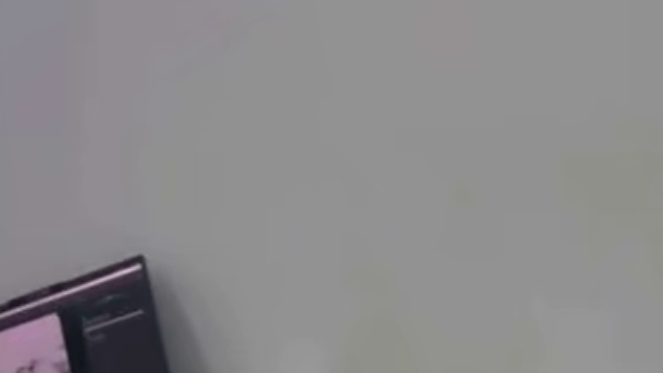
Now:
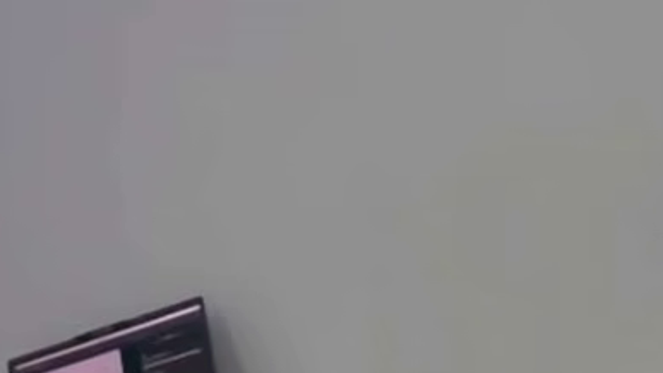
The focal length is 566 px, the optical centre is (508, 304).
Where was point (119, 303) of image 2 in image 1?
[55, 265]
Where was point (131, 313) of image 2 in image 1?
[69, 275]
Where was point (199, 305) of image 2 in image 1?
[140, 264]
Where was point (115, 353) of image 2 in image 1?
[53, 317]
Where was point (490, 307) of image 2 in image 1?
[444, 259]
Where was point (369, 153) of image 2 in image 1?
[314, 101]
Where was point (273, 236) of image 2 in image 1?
[216, 191]
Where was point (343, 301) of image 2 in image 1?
[293, 257]
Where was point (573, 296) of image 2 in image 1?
[527, 247]
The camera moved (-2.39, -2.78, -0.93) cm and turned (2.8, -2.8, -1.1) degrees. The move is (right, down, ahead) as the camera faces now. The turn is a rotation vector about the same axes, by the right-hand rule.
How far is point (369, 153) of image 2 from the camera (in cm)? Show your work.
Match in image 1: (314, 101)
Lens distortion: small
Without the rotation = (314, 101) rotated by (-2.8, 2.8, 1.1) degrees = (351, 131)
Parallax in y = 131 − 153 = -22 px
Pixels from centre = 131 − 304 = -173 px
Depth = (focal length × move down − pixels from centre × move ahead) / parallax = (566 × (-2.78) − (-173) × (-0.93)) / (-22) = (-1573.48 − 160.89) / (-22) = -1734.37 / (-22) = 78.8 cm
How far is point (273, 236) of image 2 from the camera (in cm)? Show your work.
Match in image 1: (216, 191)
Lens distortion: small
Without the rotation = (216, 191) rotated by (-2.8, 2.8, 1.1) degrees = (254, 217)
Parallax in x = 254 − 273 = -19 px
Pixels from centre = 254 − 508 = -254 px
Depth = (focal length × move right − pixels from centre × move ahead) / parallax = (566 × (-2.39) − (-254) × (-0.93)) / (-19) = (-1352.74 − 236.22) / (-19) = -1588.96 / (-19) = 83.6 cm
